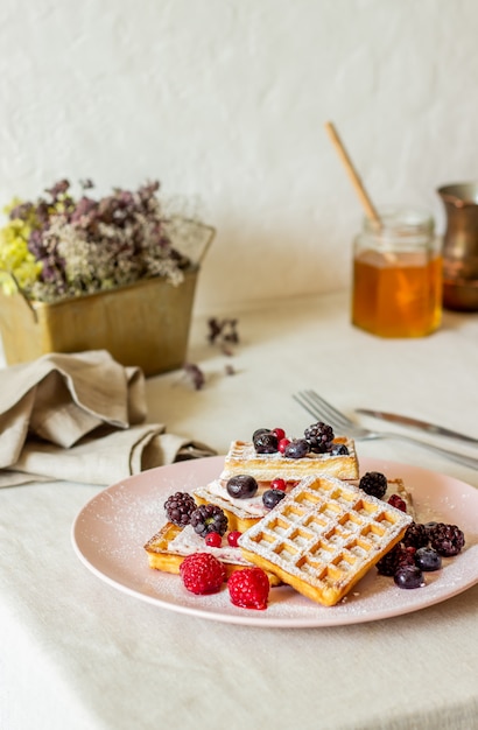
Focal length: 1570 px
### Hey, how wide's the raspberry located at 202,573?
0.9 inches

### Looking at the picture, what's the actual width of the glass honey jar located at 398,274?
2.9 inches

### Can you tell how far the raspberry located at 202,573 is from the camera?
32.7 inches

### How much length does the stack of waffle located at 299,521 have?
5.7 inches

